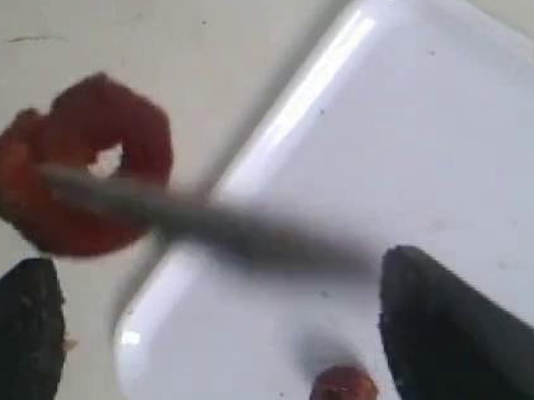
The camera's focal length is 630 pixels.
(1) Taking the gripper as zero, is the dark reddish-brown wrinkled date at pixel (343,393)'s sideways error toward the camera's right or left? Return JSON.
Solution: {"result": "right"}
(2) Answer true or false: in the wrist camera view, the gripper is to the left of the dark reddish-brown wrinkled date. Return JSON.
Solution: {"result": "true"}
